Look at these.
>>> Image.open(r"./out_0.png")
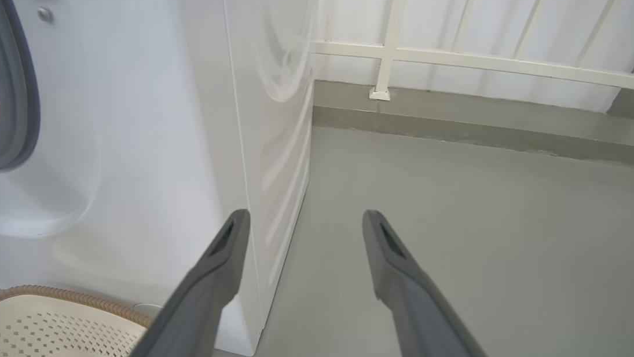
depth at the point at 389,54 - 86.8 centimeters
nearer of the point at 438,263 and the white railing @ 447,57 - the point at 438,263
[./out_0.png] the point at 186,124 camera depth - 15.9 centimeters
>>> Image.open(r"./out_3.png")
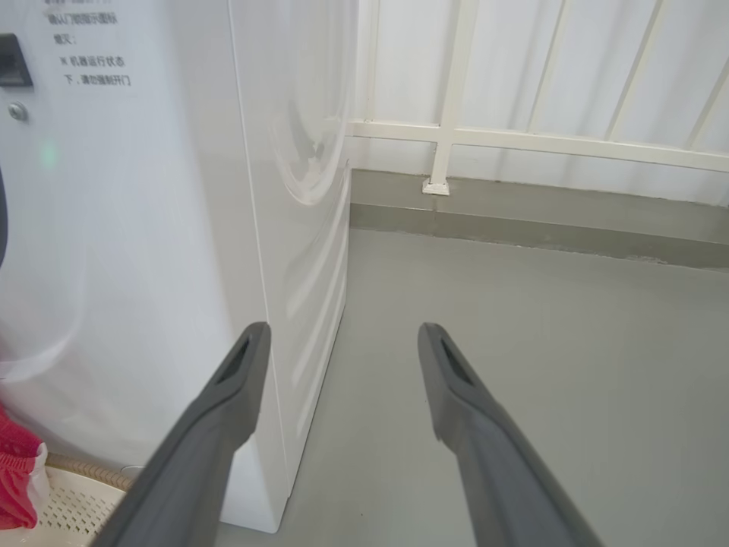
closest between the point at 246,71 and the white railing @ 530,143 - the point at 246,71
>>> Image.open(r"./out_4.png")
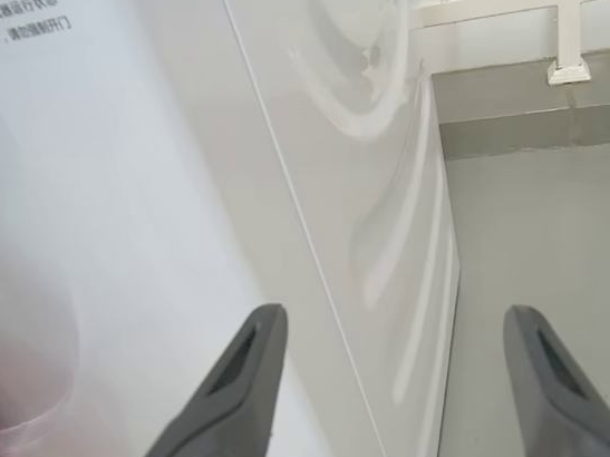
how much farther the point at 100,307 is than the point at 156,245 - 3.3 centimeters
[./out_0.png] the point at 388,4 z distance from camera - 81.9 centimeters
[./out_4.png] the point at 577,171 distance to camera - 78.4 centimeters
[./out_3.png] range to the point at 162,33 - 12.1 centimeters
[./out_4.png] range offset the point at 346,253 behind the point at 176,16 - 12.1 centimeters
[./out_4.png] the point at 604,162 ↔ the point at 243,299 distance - 75.8 centimeters
